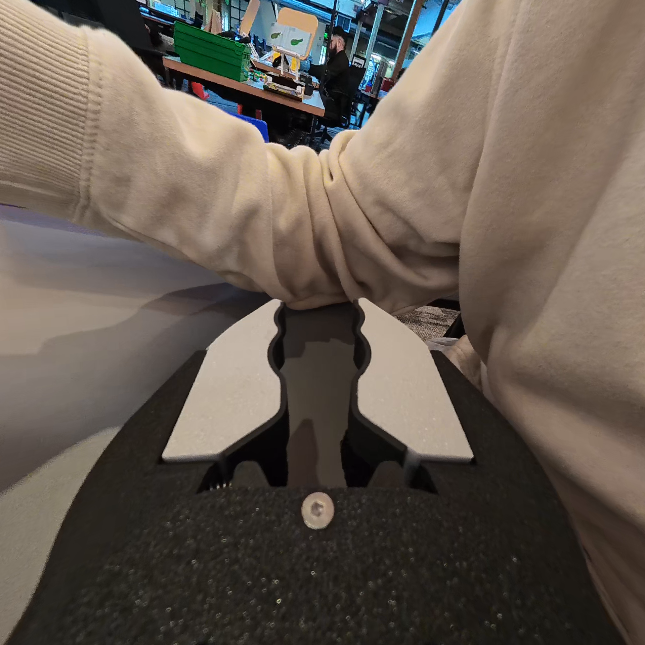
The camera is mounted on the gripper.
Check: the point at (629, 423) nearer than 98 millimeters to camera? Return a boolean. false
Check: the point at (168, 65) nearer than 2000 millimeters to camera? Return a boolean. true
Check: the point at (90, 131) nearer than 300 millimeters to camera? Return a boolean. true
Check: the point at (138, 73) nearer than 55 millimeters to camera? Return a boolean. false
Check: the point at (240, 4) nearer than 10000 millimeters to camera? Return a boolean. true
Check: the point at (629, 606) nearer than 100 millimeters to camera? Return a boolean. false
